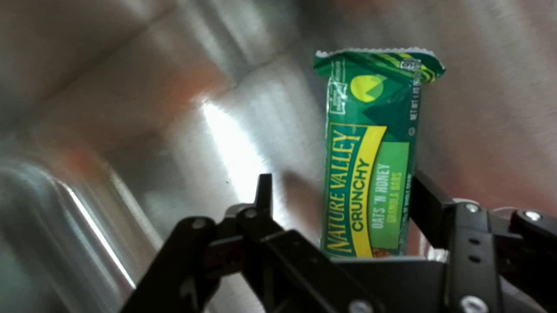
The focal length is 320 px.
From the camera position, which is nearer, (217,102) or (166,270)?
(166,270)

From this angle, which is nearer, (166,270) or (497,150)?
(166,270)

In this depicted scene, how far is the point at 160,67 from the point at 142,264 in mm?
111

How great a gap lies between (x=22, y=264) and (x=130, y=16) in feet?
0.450

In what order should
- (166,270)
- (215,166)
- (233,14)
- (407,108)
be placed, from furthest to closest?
(215,166) > (233,14) > (407,108) > (166,270)

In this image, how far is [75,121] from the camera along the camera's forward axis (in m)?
0.172

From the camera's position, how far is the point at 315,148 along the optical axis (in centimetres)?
16.7

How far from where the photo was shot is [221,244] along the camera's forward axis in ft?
0.354

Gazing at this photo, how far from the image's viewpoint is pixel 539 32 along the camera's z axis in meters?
0.137

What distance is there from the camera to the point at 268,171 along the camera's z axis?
0.175m

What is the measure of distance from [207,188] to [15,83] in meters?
0.111

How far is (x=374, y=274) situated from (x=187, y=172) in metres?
0.125

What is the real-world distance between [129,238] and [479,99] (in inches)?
7.66

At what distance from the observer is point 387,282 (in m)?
0.086

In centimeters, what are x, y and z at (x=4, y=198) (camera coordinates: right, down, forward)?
(-13.7, 2.2, 15.7)

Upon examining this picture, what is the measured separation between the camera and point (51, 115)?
167 millimetres

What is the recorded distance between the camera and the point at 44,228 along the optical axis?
0.165 meters

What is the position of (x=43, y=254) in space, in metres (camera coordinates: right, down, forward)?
(-0.123, 0.053, 0.165)

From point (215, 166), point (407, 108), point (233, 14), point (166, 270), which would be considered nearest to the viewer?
point (166, 270)

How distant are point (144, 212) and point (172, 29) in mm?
103

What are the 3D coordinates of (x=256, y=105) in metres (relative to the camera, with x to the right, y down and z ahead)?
(-0.013, -0.025, 0.167)

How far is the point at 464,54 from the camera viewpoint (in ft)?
0.476
